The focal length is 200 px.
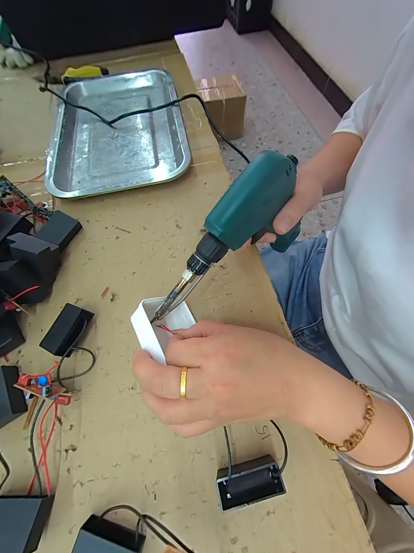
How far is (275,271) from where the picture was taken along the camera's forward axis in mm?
380

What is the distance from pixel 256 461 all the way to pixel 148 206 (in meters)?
0.31

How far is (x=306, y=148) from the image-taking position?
1.56m

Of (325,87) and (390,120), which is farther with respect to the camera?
(325,87)

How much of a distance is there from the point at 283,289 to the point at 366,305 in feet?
0.55

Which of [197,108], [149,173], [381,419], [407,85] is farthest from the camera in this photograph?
[197,108]

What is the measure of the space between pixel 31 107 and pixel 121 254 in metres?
0.41

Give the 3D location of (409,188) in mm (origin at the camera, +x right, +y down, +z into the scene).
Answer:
(170, -74, 170)

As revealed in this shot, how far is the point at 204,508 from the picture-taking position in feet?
0.53

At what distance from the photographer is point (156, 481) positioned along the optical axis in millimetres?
170

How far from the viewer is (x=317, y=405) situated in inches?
5.79

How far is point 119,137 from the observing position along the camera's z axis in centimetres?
34.3

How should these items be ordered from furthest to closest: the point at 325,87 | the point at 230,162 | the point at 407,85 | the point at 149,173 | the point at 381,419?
the point at 325,87, the point at 230,162, the point at 149,173, the point at 407,85, the point at 381,419

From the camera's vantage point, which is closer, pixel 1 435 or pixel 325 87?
pixel 1 435

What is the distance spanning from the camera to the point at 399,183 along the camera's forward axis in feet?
0.58

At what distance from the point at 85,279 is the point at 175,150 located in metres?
0.24

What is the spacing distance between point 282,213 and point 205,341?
0.451ft

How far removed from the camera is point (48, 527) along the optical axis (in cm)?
16.2

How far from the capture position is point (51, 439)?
0.18m

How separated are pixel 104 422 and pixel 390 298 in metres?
0.28

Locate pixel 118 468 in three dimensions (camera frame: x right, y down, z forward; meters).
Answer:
(-0.077, 0.165, 0.175)

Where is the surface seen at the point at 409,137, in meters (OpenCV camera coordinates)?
(0.174, -0.119, 0.173)

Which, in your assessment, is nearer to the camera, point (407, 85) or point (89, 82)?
point (407, 85)
